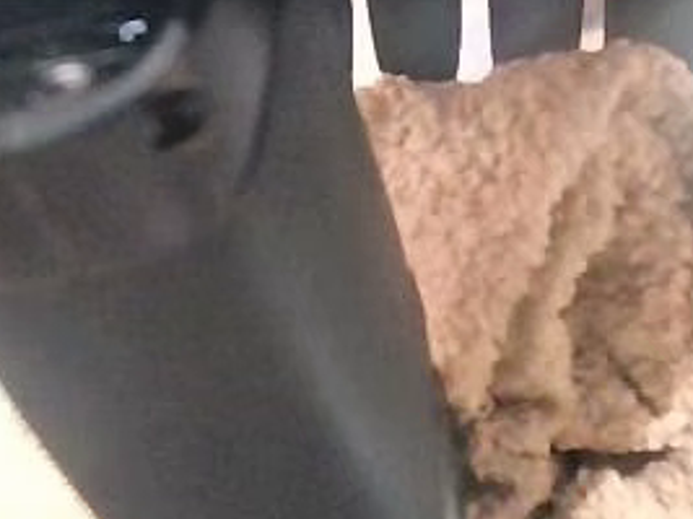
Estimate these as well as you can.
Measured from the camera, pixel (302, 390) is 7.3 cm away.
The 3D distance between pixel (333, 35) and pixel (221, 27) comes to 1.4 cm.
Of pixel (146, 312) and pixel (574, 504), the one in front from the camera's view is pixel (146, 312).
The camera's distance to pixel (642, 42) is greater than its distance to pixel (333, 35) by 2.2 cm.
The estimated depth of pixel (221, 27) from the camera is 5.7 cm.
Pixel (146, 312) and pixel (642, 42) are 6.5 cm apart.
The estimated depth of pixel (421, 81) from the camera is 9.6 cm.
